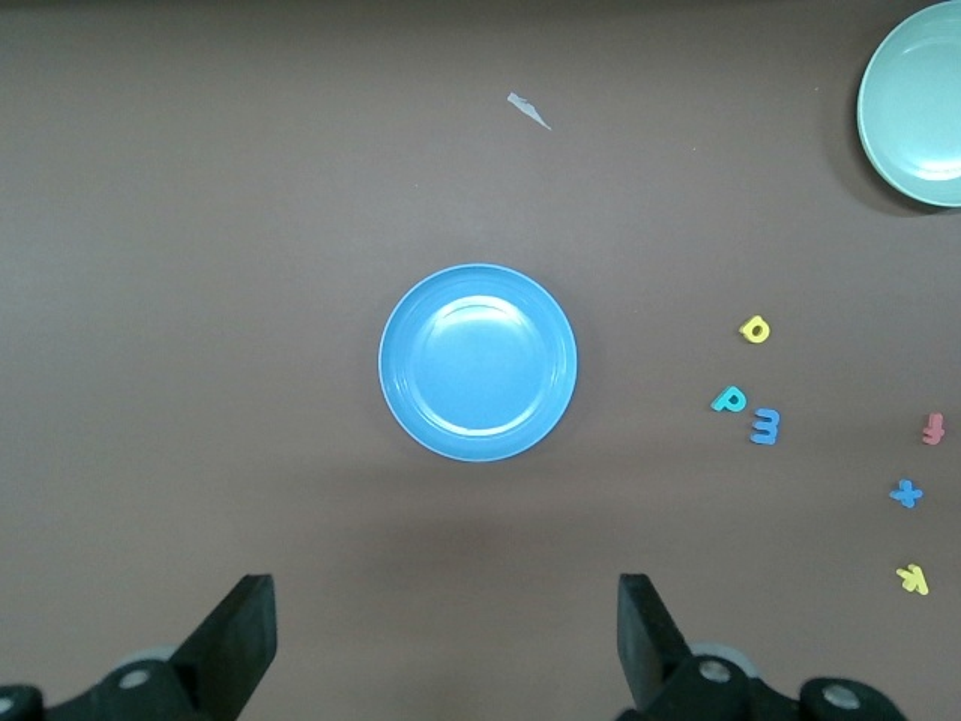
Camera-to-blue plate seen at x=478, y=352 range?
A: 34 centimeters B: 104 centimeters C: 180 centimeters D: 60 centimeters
D
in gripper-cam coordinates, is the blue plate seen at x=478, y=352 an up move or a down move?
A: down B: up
B
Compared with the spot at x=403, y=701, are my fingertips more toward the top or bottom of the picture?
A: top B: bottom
A
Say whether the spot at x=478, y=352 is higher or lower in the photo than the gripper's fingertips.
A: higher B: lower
A
